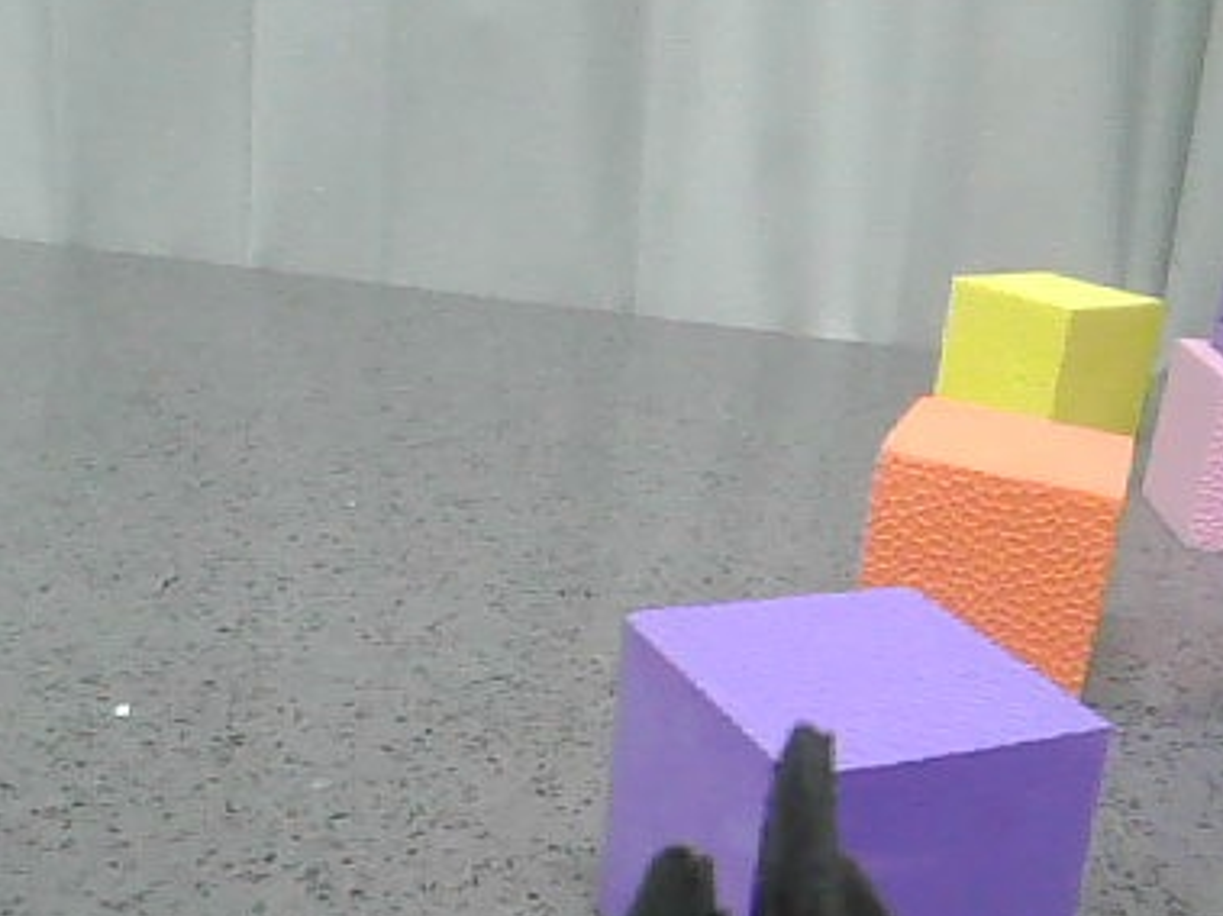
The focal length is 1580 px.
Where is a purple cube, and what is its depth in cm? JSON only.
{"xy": [972, 766], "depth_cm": 23.9}
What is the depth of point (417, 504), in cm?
48.2
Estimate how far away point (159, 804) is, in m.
0.31
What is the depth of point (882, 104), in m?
0.74
